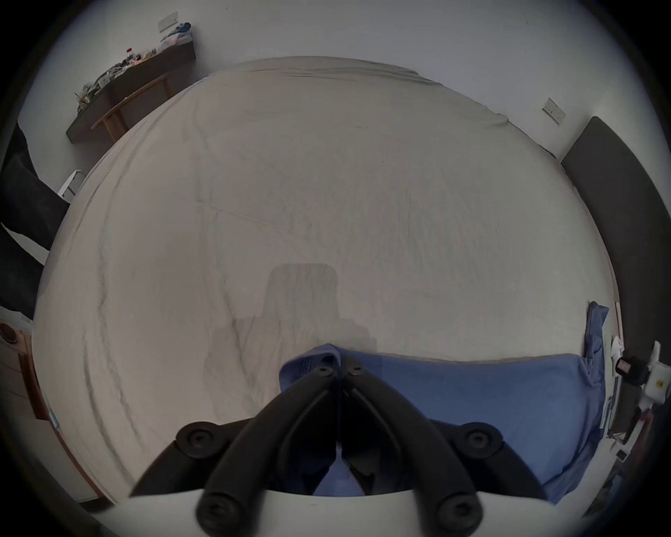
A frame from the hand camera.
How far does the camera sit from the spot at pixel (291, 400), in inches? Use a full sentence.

Measured from the camera, the spot at pixel (291, 400) is 2.6in away.

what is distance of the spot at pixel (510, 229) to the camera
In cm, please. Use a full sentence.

In camera coordinates, the spot at pixel (510, 229) has a depth of 19.9cm.

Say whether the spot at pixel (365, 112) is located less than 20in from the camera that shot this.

Yes.

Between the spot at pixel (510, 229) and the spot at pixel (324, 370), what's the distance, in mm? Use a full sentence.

In the real scene, the spot at pixel (510, 229) and the spot at pixel (324, 370) are separated by 286mm, point to point.

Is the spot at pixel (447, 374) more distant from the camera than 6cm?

Yes.

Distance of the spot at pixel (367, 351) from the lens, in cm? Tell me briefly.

The spot at pixel (367, 351) sits 13.2cm from the camera.

